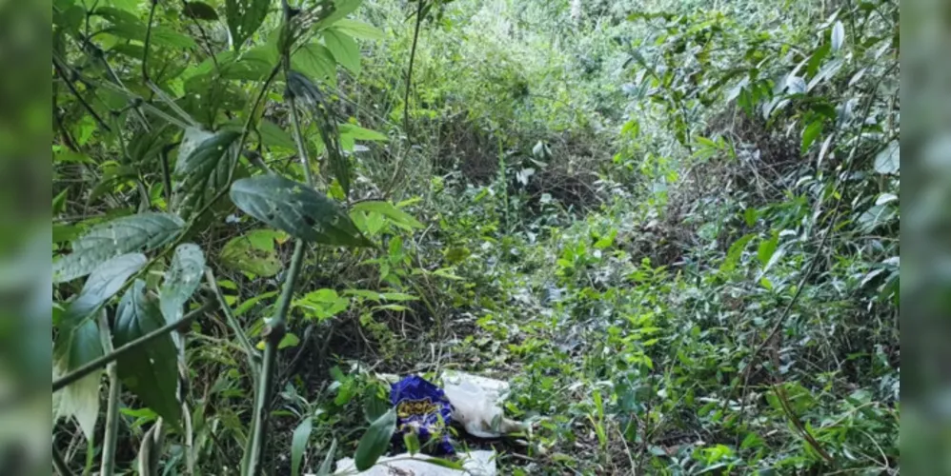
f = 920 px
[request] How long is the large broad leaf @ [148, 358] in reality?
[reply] around 0.6 ft
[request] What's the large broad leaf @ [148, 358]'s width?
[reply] around 0.3 ft
